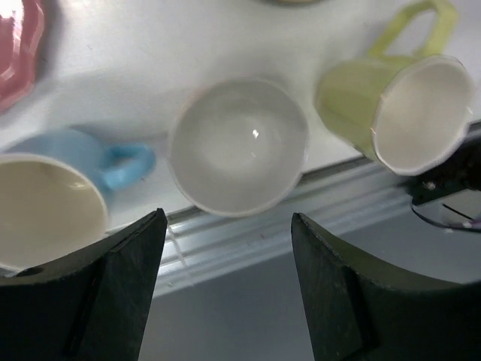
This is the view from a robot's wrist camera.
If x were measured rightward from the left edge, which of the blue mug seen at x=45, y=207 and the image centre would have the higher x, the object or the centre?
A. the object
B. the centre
B.
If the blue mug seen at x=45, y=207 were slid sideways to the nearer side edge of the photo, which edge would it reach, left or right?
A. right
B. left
B.
